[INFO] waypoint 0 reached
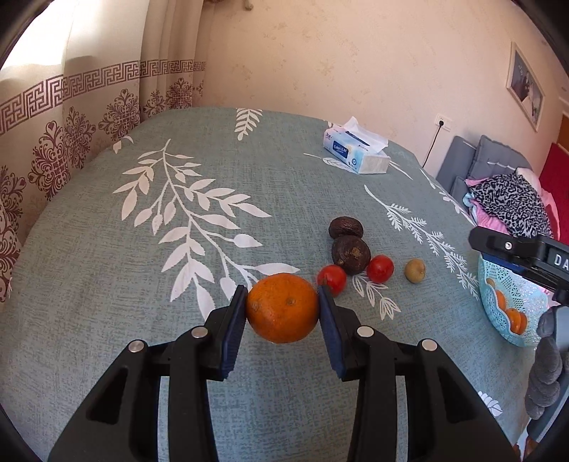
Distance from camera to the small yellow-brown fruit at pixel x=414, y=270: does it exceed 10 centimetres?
Yes.
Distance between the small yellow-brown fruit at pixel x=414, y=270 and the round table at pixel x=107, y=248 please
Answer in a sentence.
In the real scene, the small yellow-brown fruit at pixel x=414, y=270 and the round table at pixel x=107, y=248 are separated by 33.1 centimetres, point to point.
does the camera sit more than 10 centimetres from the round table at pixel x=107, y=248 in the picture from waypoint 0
Yes.
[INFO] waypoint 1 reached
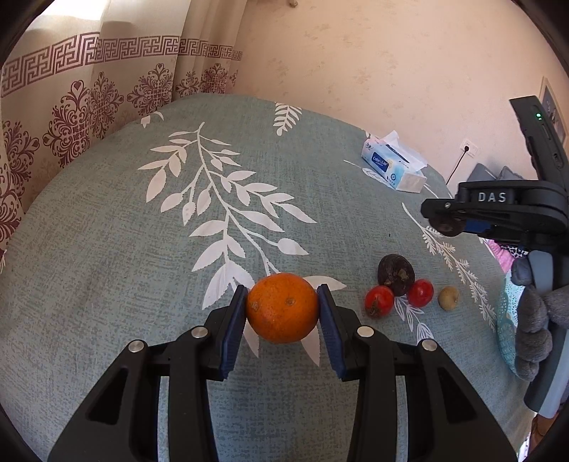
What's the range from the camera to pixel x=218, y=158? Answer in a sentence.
In camera coordinates, pixel x=218, y=158 has a depth of 26.8 centimetres.
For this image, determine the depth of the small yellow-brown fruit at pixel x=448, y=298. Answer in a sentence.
The small yellow-brown fruit at pixel x=448, y=298 is at a depth of 18.7 centimetres.
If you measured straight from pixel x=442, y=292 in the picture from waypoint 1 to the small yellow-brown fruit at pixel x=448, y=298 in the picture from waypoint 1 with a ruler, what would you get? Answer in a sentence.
From pixel x=442, y=292 in the picture from waypoint 1 to the small yellow-brown fruit at pixel x=448, y=298 in the picture from waypoint 1 it is 1.3 centimetres.
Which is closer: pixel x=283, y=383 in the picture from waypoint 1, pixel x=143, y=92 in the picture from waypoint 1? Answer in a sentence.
Of pixel x=283, y=383 in the picture from waypoint 1 and pixel x=143, y=92 in the picture from waypoint 1, the shallower in depth is pixel x=283, y=383 in the picture from waypoint 1.
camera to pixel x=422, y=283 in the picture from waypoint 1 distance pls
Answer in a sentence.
Seen from the camera, pixel x=422, y=283 in the picture from waypoint 1 lies at a depth of 18.4 centimetres.
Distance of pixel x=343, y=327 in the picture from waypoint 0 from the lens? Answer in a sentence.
From where the picture was taken, pixel x=343, y=327 in the picture from waypoint 0 is about 7.9 centimetres away.
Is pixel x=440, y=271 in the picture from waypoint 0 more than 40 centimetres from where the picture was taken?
No.
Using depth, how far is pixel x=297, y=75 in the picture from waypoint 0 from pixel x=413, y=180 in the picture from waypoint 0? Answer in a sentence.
The distance from pixel x=297, y=75 in the picture from waypoint 0 to pixel x=413, y=180 in the picture from waypoint 0 is 86.8 centimetres.
